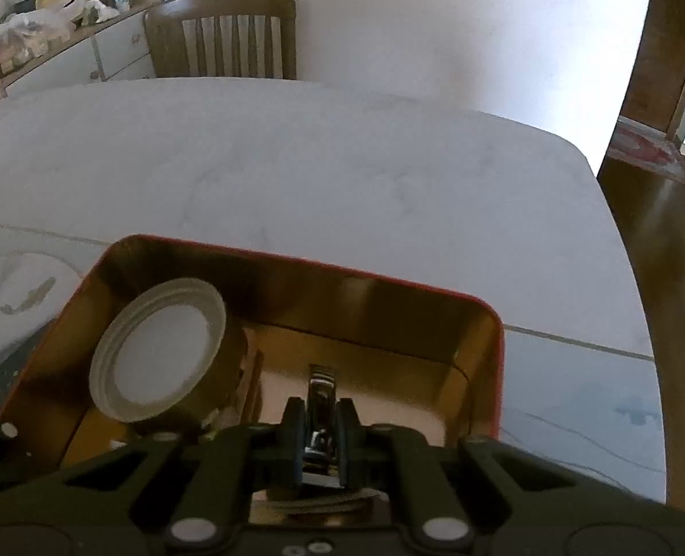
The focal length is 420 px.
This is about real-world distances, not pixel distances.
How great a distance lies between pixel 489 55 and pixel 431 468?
1.09 metres

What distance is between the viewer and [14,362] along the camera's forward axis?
0.21 metres

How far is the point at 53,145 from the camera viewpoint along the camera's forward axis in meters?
0.40

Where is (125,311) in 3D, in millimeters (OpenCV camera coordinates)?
(-107, 15, 191)

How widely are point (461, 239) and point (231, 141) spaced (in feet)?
0.73

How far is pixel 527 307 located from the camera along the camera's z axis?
0.790 ft

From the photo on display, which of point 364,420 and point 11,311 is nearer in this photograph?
point 364,420

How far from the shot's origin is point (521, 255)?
270 mm

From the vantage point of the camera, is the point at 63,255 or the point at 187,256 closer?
the point at 187,256

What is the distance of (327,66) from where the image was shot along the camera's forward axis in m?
1.05

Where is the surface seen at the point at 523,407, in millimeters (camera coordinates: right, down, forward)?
(93, 64, 196)

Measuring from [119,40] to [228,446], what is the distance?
115.5cm

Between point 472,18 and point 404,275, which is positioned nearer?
point 404,275

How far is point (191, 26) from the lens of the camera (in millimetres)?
968

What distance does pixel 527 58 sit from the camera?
88.7cm

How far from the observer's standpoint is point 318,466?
11.3 centimetres

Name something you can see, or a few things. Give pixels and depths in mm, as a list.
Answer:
- wooden chair [222,35]: 988 mm
- red tin box [494,353]: 153 mm
- metal nail clipper [322,393]: 127 mm
- white marble worktop [331,158]: 344 mm

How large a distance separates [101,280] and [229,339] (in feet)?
0.24
